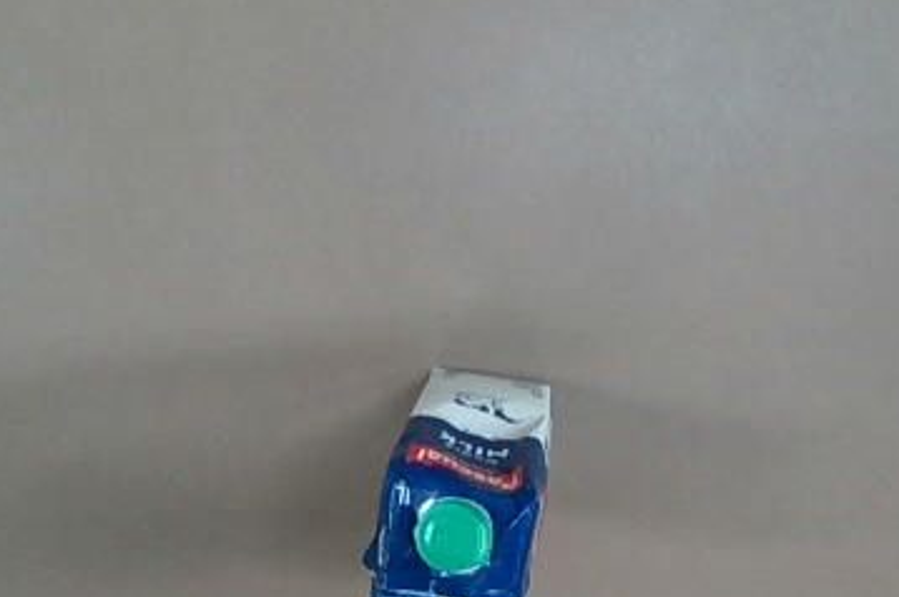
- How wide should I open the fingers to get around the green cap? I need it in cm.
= 3.4
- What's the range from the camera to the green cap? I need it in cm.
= 41.9
